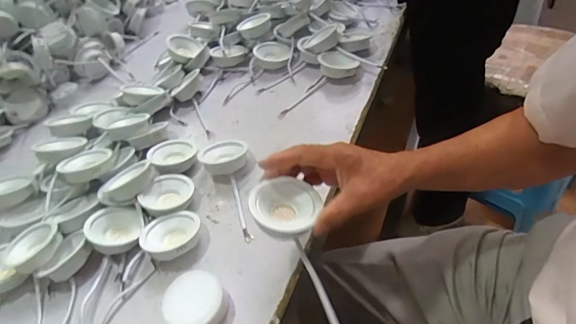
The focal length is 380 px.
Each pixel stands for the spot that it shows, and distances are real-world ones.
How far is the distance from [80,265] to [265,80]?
412 millimetres

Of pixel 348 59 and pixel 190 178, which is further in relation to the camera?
pixel 348 59

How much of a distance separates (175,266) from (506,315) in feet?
1.277

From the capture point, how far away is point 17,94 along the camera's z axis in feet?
2.484

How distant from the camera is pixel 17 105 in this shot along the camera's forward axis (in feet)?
2.497

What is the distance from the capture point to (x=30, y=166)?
2.426 feet

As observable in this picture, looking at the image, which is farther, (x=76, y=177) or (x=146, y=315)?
(x=76, y=177)

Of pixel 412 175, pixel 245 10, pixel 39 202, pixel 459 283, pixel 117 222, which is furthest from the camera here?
pixel 245 10

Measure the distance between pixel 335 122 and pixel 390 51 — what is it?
0.199m

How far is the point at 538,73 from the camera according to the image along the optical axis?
38.1 centimetres

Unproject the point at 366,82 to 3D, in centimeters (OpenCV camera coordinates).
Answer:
(13.2, -13.4, 62.7)

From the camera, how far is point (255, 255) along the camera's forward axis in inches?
17.90

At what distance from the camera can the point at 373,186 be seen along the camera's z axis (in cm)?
35.7

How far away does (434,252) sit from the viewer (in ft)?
1.615

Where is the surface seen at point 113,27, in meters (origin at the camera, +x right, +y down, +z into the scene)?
(-0.410, -0.318, 0.906)

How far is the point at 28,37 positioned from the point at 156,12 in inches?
14.01

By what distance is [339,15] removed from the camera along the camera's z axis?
2.427 feet

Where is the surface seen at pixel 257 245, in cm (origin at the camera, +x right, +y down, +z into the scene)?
(-3.7, 10.2, 46.4)

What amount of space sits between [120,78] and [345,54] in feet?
1.612

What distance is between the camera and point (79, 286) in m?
0.478

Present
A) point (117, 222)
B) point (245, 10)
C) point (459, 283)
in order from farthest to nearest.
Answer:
point (245, 10) > point (117, 222) > point (459, 283)

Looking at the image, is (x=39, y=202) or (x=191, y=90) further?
(x=191, y=90)
